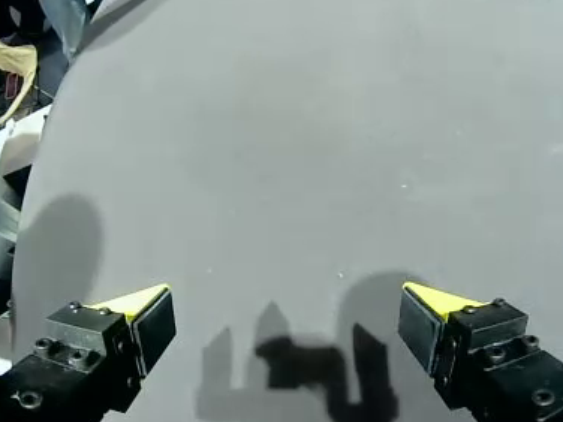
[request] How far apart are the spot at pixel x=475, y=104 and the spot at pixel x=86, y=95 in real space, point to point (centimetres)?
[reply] 48.1 cm
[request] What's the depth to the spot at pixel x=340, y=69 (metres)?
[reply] 0.304 m
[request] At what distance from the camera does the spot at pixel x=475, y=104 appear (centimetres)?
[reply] 26.2 cm
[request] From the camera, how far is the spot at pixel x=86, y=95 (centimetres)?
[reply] 36.0 cm
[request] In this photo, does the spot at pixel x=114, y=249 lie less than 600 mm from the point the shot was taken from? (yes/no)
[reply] Yes
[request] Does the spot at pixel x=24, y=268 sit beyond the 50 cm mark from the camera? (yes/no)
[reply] No
